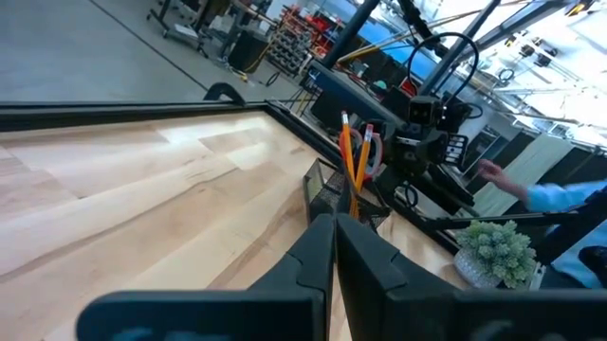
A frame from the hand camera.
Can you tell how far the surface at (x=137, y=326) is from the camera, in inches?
Its depth is about 1.4 in.
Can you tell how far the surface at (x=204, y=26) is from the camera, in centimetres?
It's roughly 349.7 cm from the lens.
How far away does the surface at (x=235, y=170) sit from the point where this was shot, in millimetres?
The camera is 358 mm from the surface at (x=235, y=170).
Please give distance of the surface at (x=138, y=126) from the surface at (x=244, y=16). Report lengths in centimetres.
365.4 cm
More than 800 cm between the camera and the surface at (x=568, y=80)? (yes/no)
no
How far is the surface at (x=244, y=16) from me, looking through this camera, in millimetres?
Close to 3483 mm.
